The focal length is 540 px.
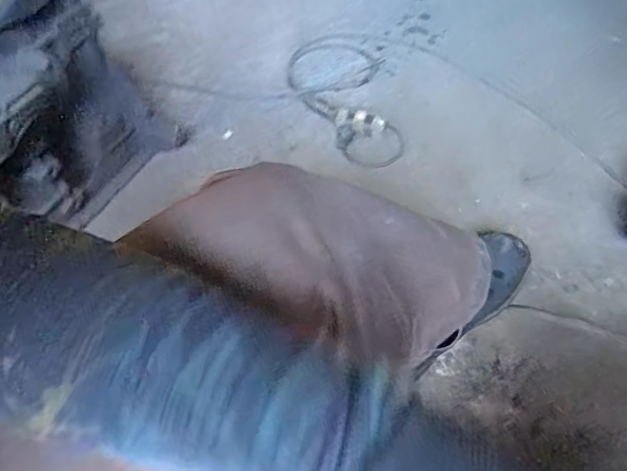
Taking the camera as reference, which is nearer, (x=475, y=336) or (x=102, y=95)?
(x=475, y=336)

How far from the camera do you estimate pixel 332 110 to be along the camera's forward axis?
100.0 centimetres

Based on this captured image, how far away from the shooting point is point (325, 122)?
102.0 centimetres

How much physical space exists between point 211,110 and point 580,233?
0.691m

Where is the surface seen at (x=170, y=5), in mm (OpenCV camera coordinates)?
(-320, -515, 1209)

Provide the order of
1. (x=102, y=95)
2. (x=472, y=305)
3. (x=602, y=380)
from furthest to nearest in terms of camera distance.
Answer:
1. (x=102, y=95)
2. (x=602, y=380)
3. (x=472, y=305)

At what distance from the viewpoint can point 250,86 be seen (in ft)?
3.574

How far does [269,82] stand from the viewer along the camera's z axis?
3.569 ft

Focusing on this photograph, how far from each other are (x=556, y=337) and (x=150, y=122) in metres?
0.756

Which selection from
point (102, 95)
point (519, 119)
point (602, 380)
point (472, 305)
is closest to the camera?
point (472, 305)

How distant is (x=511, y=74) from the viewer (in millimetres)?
1059

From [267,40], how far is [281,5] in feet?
0.320

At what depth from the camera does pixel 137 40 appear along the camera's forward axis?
120.3 cm

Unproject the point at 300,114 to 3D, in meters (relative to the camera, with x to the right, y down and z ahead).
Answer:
(-0.025, -0.233, 1.045)

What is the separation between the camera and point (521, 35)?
3.713 feet

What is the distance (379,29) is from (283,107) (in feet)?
0.962

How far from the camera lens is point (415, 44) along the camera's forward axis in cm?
112.7

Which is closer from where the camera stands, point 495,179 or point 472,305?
point 472,305

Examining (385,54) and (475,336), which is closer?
(475,336)

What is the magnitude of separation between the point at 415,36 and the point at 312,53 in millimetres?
219

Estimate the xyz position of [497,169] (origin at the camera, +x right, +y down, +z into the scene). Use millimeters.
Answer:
(313, -112, 919)

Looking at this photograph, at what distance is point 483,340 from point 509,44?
26.71 inches

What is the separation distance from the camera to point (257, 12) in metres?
1.202
